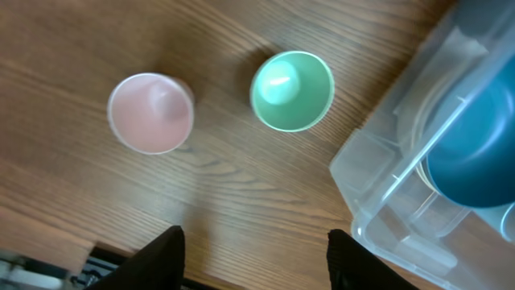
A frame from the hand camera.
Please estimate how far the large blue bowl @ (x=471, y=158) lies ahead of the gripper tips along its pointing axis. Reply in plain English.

The approach depth from the fingertips to the large blue bowl @ (x=471, y=158) is about 23.0cm.

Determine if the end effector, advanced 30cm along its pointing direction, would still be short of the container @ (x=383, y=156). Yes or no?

No

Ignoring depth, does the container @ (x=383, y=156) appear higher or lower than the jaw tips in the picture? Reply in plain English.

The container @ (x=383, y=156) is higher in the picture.

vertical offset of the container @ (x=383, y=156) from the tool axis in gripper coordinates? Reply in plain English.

The up/down move of the end effector in its own frame that lines it up with the container @ (x=383, y=156) is 7.9cm down.

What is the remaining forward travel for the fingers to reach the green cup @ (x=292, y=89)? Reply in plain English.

Along the tool axis, the green cup @ (x=292, y=89) sits beyond the tool tip by 24.8cm.

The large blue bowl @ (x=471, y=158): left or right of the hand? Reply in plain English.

Compared with the jaws, the large blue bowl @ (x=471, y=158) is off to the right.

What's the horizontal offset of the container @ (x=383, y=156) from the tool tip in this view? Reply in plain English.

Relative to the jaws, the side-to-side position of the container @ (x=383, y=156) is 15.3cm to the right.

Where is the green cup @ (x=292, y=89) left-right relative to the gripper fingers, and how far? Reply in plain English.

For the fingers to line up with the green cup @ (x=292, y=89), the hand should shift 4.2cm to the right.

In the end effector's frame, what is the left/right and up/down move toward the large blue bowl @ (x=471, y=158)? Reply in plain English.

To line the gripper up with the large blue bowl @ (x=471, y=158) in its own frame, it should move 28.2cm to the right and 9.3cm down.

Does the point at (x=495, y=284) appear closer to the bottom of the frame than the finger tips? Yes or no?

Yes.

